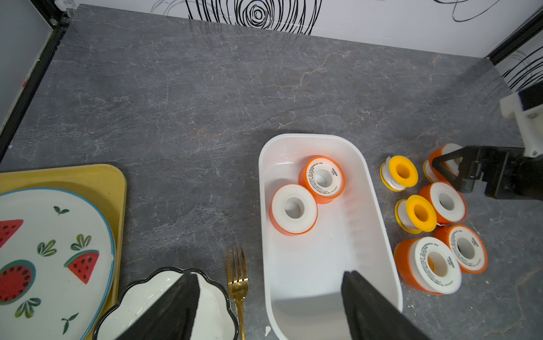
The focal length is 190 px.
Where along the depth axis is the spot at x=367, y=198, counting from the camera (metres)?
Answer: 0.276 metres
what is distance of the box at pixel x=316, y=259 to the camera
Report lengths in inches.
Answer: 11.2 inches
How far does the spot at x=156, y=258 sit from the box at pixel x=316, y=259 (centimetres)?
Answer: 22.5 centimetres
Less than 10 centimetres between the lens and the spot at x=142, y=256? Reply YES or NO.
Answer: NO
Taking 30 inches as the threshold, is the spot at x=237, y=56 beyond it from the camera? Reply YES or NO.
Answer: NO
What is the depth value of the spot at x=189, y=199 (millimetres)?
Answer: 289 millimetres
